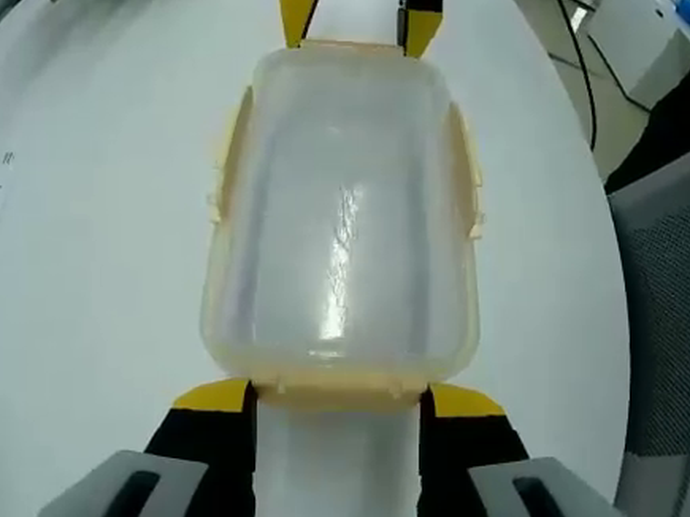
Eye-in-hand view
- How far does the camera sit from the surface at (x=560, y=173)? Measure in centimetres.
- 24.3 cm
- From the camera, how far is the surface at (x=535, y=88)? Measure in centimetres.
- 27.8 cm
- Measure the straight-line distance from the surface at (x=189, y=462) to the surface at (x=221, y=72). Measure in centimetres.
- 29.9 cm
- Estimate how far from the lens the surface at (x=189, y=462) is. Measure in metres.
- 0.060 m
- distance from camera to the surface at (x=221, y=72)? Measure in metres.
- 0.255 m
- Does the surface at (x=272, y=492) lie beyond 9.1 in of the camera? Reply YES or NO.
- NO
